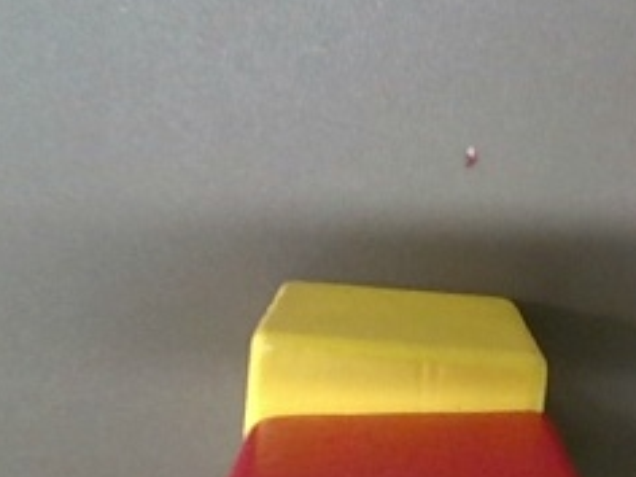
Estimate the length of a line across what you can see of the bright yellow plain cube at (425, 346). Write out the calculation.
True span ≈ 4.7 cm
Edge pixels: (249, 360), (531, 339)
Apparent span = √((531 - 249)² + (360 - 339)²) = 283 px
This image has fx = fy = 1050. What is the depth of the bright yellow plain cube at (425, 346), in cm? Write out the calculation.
Depth = focal length · true span / apparent span = 1050 · 4.7 / 283 = 17.4 cm
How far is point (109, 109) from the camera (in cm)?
20.2
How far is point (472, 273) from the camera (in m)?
0.21
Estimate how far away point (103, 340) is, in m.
0.21
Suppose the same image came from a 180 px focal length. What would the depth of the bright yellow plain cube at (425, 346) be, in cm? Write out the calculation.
Depth = focal length · true span / apparent span = 180 · 4.7 / 283 = 3.0 cm
